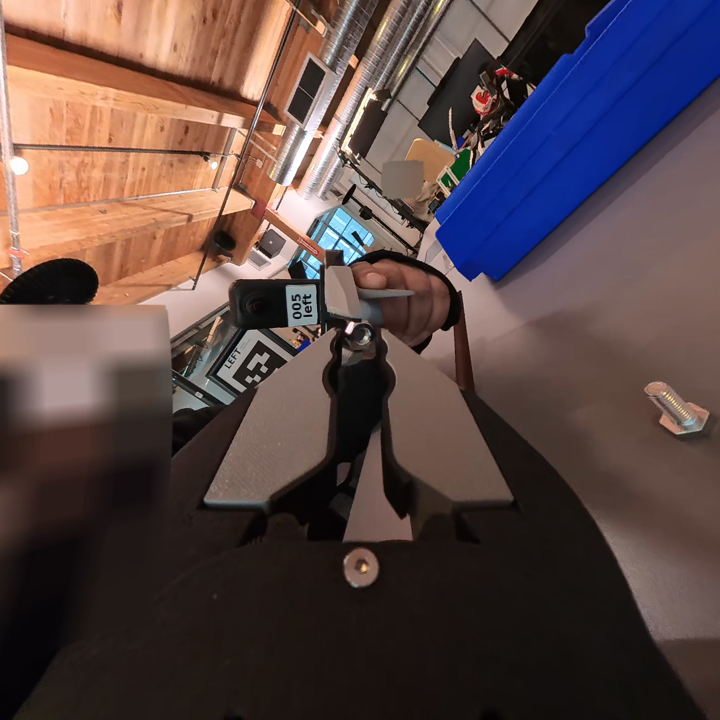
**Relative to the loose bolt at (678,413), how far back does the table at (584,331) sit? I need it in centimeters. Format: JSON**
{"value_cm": 8.8}

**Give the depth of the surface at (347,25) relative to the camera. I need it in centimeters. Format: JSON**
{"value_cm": 331.2}

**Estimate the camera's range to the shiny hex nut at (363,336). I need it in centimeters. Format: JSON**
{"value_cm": 15.3}

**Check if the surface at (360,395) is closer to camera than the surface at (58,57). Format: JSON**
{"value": true}

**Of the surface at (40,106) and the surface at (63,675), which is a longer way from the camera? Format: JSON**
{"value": "surface at (40,106)"}

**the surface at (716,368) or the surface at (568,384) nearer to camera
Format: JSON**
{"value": "surface at (716,368)"}

